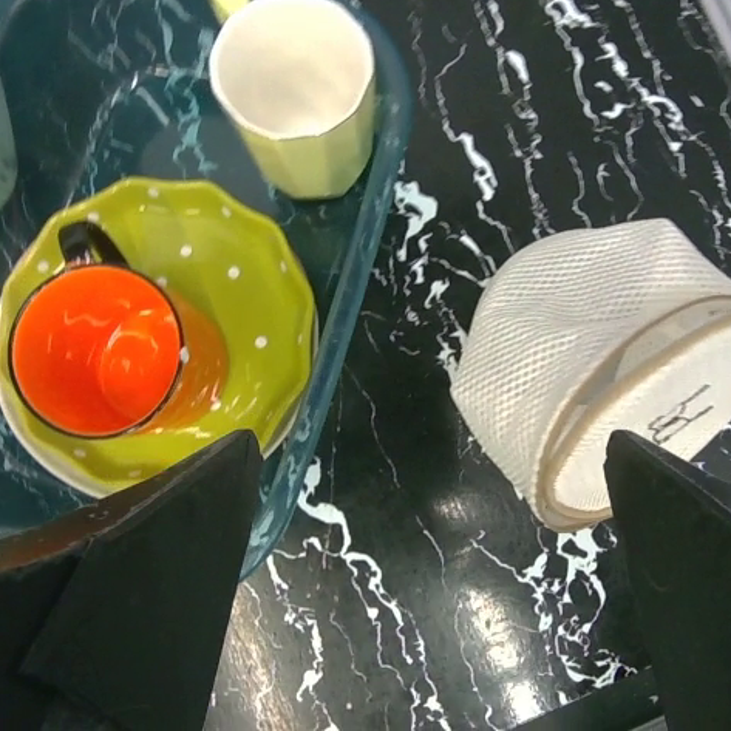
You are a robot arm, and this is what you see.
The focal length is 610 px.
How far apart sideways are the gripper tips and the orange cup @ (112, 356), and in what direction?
Just about 17.4 cm to the left.
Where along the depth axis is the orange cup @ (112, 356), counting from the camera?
Looks like 32.7 cm.
